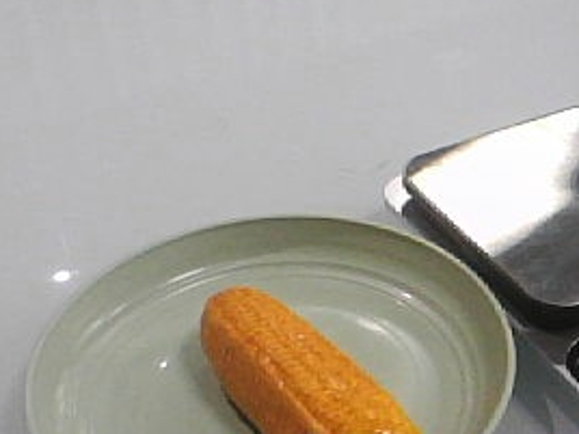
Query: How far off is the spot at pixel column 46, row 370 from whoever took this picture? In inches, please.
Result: Looking through the camera, the spot at pixel column 46, row 370 is about 17.6 inches away.
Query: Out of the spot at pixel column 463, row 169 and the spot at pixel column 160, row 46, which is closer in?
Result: Depth-wise, of the spot at pixel column 463, row 169 and the spot at pixel column 160, row 46, the nearer is the spot at pixel column 463, row 169.
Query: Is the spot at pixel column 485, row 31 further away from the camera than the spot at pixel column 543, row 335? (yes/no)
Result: Yes
